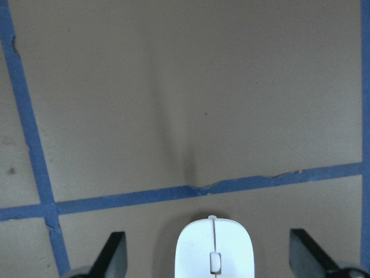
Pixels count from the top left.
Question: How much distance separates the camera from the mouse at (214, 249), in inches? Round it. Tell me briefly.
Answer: Looking through the camera, the mouse at (214, 249) is about 7 inches away.

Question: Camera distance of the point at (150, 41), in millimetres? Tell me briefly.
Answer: From the lens, the point at (150, 41) is about 178 millimetres away.

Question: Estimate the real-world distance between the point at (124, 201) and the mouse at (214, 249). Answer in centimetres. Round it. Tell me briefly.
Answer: The estimated distance from the mouse at (214, 249) to the point at (124, 201) is 7 centimetres.

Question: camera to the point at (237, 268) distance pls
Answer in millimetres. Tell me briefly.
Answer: From the viewpoint of this photo, the point at (237, 268) is 187 millimetres away.

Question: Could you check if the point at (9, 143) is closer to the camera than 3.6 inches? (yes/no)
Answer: No

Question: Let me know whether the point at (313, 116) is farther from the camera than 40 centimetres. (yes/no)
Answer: No

